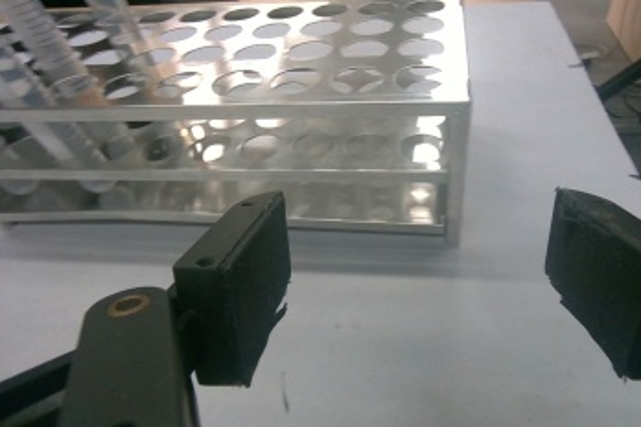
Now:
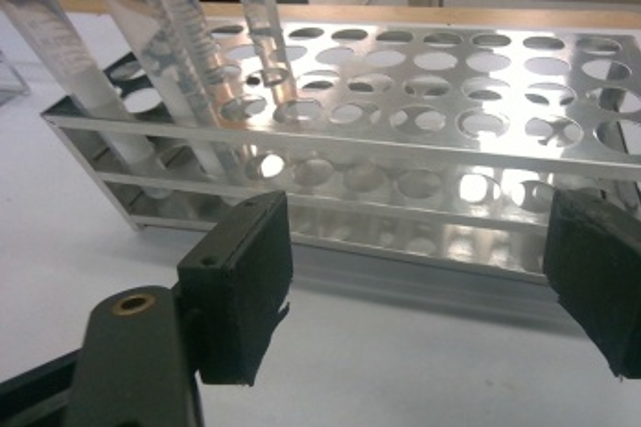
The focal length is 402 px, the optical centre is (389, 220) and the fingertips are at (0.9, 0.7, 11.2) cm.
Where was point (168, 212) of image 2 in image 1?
[36, 206]
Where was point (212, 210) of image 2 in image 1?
[99, 198]
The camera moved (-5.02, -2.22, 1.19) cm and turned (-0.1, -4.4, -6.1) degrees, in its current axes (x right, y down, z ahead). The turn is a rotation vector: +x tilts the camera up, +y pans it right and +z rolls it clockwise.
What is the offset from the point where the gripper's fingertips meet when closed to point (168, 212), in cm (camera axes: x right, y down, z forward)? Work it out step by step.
In image 1: (36, 206)
Lens distortion: small
With the camera's turn undone = (36, 206) rotated by (0.1, 4.4, 6.1) degrees = (90, 173)
Shift in x = 90 - 168 = -78 px
Pixels from centre = 90 - 389 = -299 px
Depth = (focal length * move right - pixels from centre * move ahead) / shift = (402 * (-5.02) - (-299) * 1.19) / (-78) = (-2018.04 - (-355.81)) / (-78) = -1662.23 / (-78) = 21.3 cm
Right of the camera = (x - centre x) * depth / focal length = (168 - 389) * 21.3 / 402 = -11.7 cm
Down from the camera = (y - centre y) * depth / focal length = (212 - 220) * 21.3 / 402 = -0.4 cm
From the fingertips = (right, down, depth) - fingertips = (-11.7, -0.4, 21.3) - (0.9, 0.7, 11.2) = (-12.6, -1.1, 10.1) cm
Would the fingertips close on that exact spot? no
